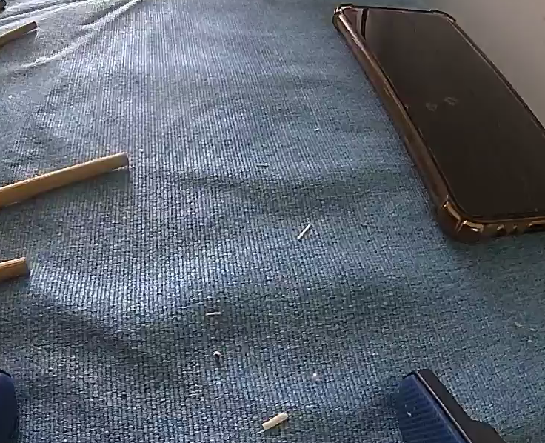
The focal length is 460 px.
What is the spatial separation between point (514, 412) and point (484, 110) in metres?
0.13

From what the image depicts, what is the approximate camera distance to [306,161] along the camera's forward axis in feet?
0.54

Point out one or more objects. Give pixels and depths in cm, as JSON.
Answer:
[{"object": "phone", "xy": [460, 123], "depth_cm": 18.0}]

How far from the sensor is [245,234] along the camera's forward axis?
0.14 metres

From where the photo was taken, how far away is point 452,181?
0.16m

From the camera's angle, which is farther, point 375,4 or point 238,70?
point 375,4

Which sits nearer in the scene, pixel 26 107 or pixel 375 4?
pixel 26 107

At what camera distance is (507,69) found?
0.35 meters

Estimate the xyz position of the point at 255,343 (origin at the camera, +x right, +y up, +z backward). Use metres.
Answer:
(-0.004, -0.033, -0.119)

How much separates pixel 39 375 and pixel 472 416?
0.390 feet

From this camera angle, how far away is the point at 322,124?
0.588 ft

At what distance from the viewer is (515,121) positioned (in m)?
0.18

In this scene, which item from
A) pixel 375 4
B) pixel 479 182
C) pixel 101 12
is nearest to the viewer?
pixel 479 182

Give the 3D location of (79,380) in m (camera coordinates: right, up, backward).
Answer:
(-0.049, -0.041, -0.105)

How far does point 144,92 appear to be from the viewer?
18.2 cm

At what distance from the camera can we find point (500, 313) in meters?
0.13

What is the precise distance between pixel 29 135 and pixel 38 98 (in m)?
0.03

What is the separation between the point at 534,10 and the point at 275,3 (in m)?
0.22
